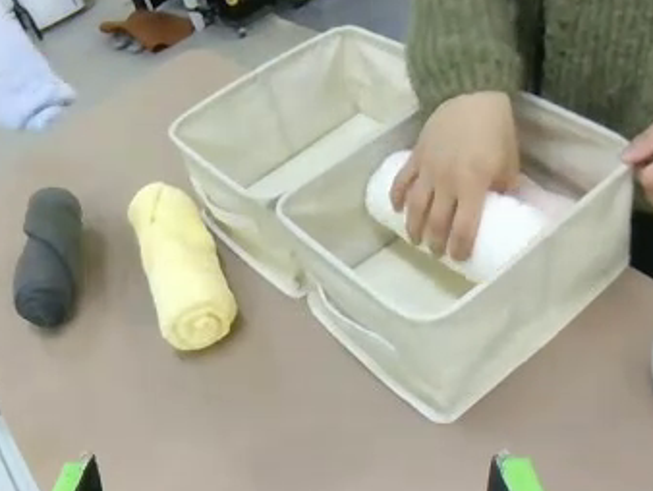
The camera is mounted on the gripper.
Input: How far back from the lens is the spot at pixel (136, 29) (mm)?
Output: ~3509 mm
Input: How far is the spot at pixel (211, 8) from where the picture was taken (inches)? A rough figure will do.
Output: ~131 in
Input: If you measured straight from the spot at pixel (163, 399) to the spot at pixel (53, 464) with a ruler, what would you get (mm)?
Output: ~138 mm
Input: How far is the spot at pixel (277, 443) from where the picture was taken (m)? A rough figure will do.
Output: ~0.63 m
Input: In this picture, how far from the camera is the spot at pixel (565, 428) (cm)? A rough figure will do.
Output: ~57 cm
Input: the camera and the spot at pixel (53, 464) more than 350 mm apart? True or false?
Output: true
